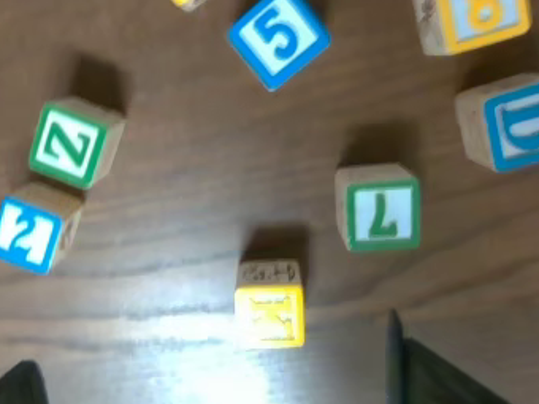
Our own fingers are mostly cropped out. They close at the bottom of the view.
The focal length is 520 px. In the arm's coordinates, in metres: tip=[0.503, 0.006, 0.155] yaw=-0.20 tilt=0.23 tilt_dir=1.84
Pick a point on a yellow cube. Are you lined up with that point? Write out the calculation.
Yellow cube: at (268, 290)
Spot straight below the gripper: (239, 202)
Error right in the image ≈ 0.015 m
Error up in the image ≈ -0.033 m
Image right, in the arm's axes = (cos(yaw), sin(yaw)) = (cos(-0.20), sin(-0.20)) = (0.980, -0.199)
Image up, in the arm's axes = (-sin(yaw), cos(yaw)) = (0.199, 0.980)
Move = error right · image right + error up · image up = 0.015 · (0.980, -0.199) + (-0.033) · (0.199, 0.980) = (0.008, -0.035) m
New position = tip + move = (0.503, 0.006) + (0.008, -0.035) = (0.511, -0.029) m
Length of the move = √(0.008² + (-0.035)²) = 0.036 m
Lined up (within 0.02 m)? 0.036 ≥ 0.02, so no
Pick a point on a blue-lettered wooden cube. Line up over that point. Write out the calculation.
Blue-lettered wooden cube: at (516, 111)
Spot straight below the gripper: (239, 202)
Error right in the image ≈ 0.107 m
Error up in the image ≈ 0.046 m
Image right, in the arm's axes = (cos(yaw), sin(yaw)) = (cos(-0.20), sin(-0.20)) = (0.980, -0.199)
Image up, in the arm's axes = (-sin(yaw), cos(yaw)) = (0.199, 0.980)
Move = error right · image right + error up · image up = 0.107 · (0.980, -0.199) + 0.046 · (0.199, 0.980) = (0.114, 0.024) m
New position = tip + move = (0.503, 0.006) + (0.114, 0.024) = (0.617, 0.030) m
Length of the move = √(0.114² + 0.024²) = 0.116 m
Already lined up (within 0.02 m)? 0.116 ≥ 0.02, so no
